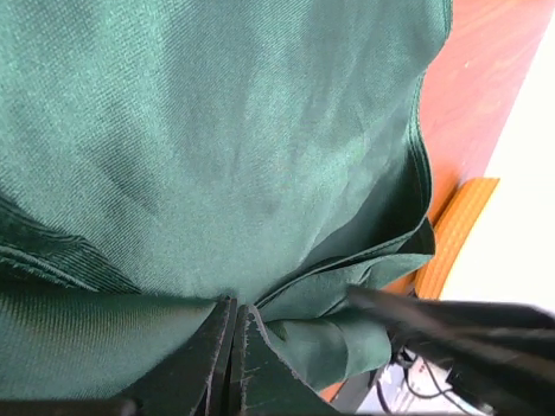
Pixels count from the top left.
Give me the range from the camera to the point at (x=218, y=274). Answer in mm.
143 millimetres.
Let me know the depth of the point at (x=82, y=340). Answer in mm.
94 millimetres.
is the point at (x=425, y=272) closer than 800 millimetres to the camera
Yes.
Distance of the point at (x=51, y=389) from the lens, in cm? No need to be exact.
9 centimetres.
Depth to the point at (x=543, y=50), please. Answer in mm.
625 millimetres.
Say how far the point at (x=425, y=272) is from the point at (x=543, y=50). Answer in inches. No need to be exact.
15 inches.
